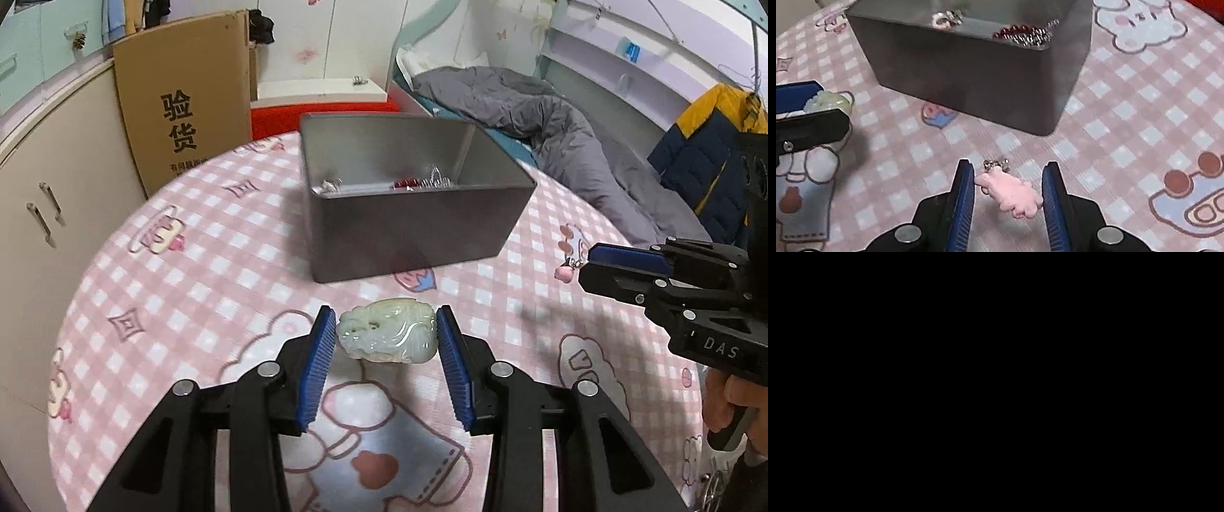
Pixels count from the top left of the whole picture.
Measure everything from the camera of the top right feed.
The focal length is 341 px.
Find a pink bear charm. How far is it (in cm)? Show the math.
Position in the image: (1010, 193)
Endpoints: (999, 208), (1015, 177)
Apparent span = sqrt((1015 - 999)^2 + (208 - 177)^2) = 35 px
True span ≈ 1.4 cm
Depth = focal length * true span / apparent span = 341 * 1.4 / 35 = 13.6 cm
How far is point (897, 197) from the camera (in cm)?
18.2
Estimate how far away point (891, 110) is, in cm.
23.0
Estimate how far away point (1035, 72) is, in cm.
16.3
